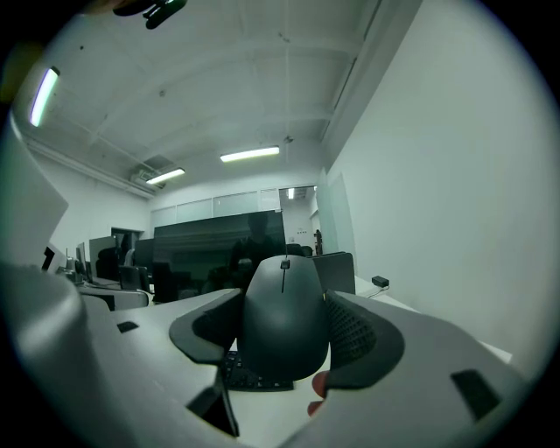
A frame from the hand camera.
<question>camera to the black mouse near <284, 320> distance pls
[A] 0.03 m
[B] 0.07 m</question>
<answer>B</answer>
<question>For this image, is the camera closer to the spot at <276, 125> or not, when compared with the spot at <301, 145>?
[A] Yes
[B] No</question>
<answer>A</answer>
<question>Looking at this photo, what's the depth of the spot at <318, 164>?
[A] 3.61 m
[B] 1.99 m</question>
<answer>A</answer>
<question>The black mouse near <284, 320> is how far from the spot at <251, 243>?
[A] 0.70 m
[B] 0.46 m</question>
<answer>B</answer>
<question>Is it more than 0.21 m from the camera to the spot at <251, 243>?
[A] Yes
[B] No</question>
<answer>A</answer>
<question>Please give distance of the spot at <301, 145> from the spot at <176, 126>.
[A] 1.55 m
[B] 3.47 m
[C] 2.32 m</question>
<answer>B</answer>
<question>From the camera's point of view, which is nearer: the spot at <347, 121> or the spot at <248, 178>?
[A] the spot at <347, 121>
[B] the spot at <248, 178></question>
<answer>A</answer>
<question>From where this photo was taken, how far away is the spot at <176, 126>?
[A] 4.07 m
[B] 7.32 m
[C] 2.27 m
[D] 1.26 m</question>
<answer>C</answer>
